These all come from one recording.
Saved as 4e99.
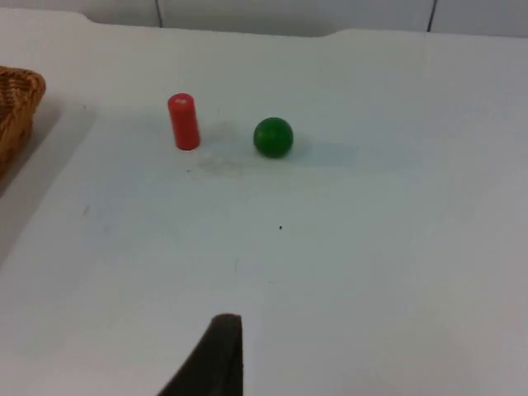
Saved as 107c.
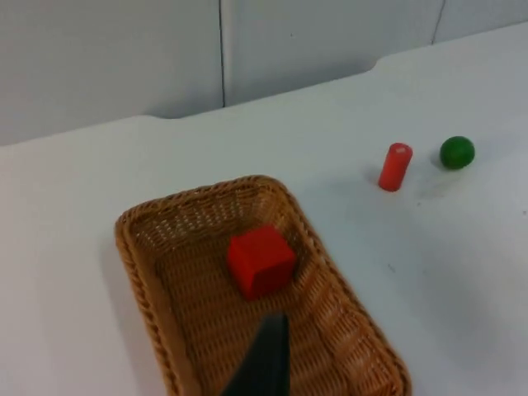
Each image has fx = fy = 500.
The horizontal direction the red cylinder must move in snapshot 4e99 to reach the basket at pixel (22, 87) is left.
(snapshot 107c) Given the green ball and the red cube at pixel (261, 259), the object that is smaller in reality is the green ball.
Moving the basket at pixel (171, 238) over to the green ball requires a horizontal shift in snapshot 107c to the right.
